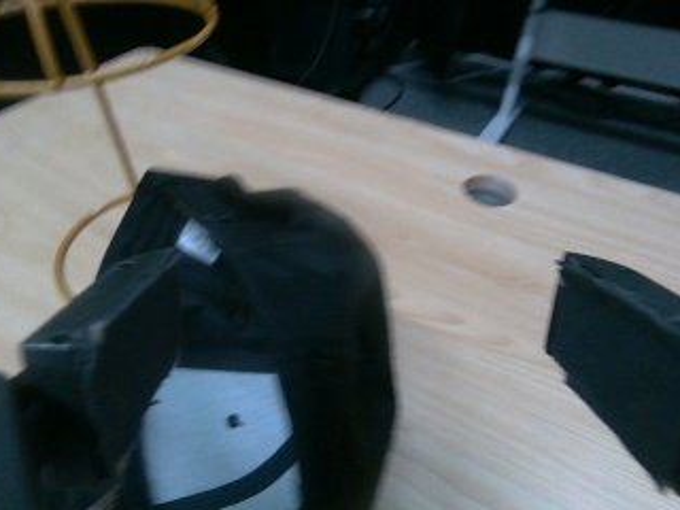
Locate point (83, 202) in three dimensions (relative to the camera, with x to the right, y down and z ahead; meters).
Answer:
(-0.242, -0.049, 0.423)

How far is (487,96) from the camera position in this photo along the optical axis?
1880 millimetres

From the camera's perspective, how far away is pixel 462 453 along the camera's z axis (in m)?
0.272

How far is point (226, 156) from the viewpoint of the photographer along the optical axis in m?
0.482

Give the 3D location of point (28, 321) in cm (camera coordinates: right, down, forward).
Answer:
(-22.7, 4.9, 32.4)

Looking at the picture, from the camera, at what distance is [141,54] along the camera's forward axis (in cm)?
67.0

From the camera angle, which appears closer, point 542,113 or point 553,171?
point 553,171

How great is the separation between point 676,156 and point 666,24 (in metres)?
0.423

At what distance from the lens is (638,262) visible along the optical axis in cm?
38.9

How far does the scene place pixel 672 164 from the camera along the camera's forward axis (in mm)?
1572

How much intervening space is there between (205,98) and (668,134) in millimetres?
1766

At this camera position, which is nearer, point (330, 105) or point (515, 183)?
point (515, 183)

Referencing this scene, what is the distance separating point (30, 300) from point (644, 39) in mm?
1692

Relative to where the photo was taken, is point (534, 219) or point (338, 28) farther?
point (338, 28)

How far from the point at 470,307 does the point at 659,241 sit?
0.636 feet

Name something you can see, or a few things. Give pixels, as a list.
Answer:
- cap (313, 285)
- stand (58, 41)

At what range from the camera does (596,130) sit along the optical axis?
5.631ft

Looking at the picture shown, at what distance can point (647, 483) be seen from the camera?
10.43 inches
